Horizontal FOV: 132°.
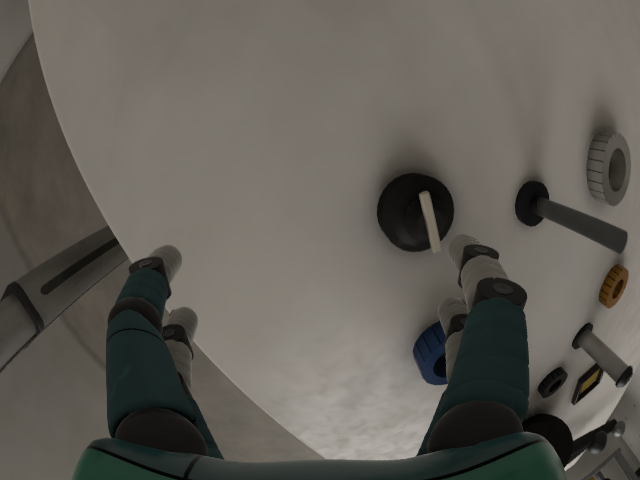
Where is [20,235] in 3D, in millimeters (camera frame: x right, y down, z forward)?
(-1855, -28, 995)

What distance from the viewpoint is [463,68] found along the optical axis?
0.202 meters

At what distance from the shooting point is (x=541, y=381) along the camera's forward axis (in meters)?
0.373

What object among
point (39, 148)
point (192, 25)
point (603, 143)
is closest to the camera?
point (192, 25)

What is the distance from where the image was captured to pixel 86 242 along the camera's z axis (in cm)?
52.0

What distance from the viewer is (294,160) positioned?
0.750 ft

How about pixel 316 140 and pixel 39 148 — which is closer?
pixel 316 140

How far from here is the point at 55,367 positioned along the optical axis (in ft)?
3.190

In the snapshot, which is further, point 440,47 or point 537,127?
point 537,127

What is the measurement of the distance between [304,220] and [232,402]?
161.5 centimetres

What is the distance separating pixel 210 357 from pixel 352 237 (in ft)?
0.738

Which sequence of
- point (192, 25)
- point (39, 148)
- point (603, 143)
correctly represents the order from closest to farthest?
point (192, 25) < point (603, 143) < point (39, 148)

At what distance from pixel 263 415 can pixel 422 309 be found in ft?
5.314

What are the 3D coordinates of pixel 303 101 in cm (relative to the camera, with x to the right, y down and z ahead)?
(-1.4, -11.5, 21.2)

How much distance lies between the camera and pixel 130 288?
8.0 centimetres

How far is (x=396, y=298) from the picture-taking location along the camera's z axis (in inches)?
11.01

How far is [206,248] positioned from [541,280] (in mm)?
410

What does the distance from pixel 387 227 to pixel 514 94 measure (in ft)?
0.657

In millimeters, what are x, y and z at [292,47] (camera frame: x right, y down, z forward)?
(-23, -162, 194)

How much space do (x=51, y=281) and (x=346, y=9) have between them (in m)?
0.674

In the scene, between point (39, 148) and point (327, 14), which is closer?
point (327, 14)

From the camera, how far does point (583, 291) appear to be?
30.3cm

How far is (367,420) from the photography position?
35.6cm
